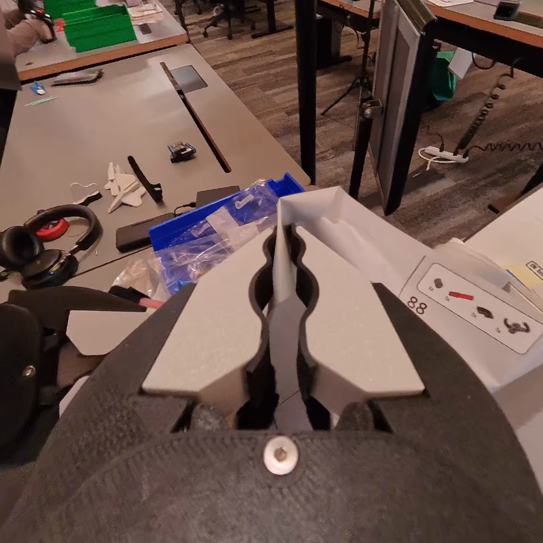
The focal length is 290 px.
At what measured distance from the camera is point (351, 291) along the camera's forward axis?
91mm

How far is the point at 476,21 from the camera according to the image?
1113 mm

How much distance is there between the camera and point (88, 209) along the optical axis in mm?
666

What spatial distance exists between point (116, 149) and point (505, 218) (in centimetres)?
99.0

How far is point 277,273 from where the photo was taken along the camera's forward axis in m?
0.126

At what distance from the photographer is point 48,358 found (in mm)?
171

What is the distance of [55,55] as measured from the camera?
1.294 m

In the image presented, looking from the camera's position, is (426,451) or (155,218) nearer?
(426,451)

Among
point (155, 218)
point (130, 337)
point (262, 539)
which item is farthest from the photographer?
point (155, 218)

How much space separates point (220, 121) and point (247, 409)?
93.2 centimetres

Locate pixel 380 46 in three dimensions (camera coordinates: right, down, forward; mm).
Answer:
(201, -414, 499)

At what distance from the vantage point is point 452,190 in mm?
1653

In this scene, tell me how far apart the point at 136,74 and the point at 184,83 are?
0.272m

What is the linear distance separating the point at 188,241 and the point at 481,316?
480 mm

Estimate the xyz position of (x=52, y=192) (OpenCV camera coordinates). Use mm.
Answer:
(-579, -212, 783)

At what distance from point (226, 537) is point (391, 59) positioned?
1.898ft

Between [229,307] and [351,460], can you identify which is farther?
[229,307]

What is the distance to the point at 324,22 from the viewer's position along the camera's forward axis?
99.78 inches

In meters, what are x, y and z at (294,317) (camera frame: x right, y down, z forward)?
(0.012, 0.022, 0.142)

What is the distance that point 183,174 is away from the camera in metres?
0.767

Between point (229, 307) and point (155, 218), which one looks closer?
point (229, 307)

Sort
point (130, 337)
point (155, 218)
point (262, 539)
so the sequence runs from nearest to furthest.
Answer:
point (262, 539) < point (130, 337) < point (155, 218)
